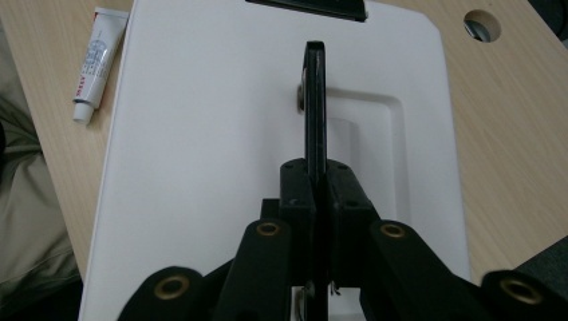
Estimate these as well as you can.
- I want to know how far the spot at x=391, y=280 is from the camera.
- It's about 5.9cm away.
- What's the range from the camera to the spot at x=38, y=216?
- Estimated at 33.2cm.
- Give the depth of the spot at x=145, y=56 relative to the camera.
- 13.8cm, roughly.
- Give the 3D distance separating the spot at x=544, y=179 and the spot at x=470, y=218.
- It comes to 10.4cm.
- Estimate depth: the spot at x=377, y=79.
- It's about 16.4cm away.
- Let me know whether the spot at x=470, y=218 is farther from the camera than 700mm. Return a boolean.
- False
